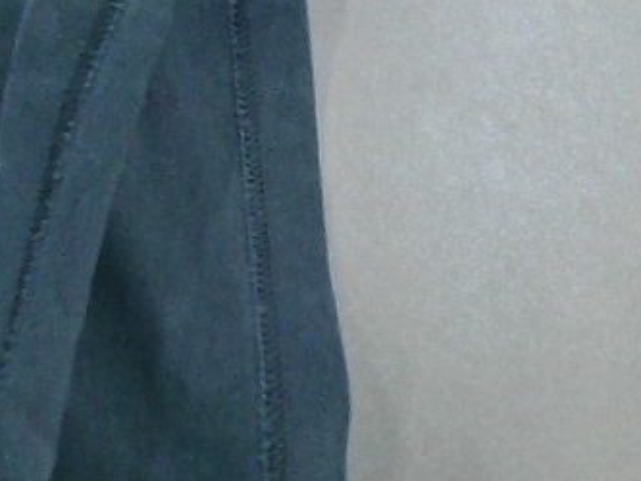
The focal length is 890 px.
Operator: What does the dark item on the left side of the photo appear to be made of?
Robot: Woven or knitted fabric.
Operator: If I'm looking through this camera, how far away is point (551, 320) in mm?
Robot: 232 millimeters
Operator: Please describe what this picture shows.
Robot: The picture shows a close view of a dark blue-grey piece of cloth with visible seams and folds, lying on the left side of a plain, pale beige surface.
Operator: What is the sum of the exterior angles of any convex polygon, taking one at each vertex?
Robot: The exterior angles of any convex polygon sum to 360 degrees.
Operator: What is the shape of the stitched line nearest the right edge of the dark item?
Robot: Long, narrow and nearly straight.
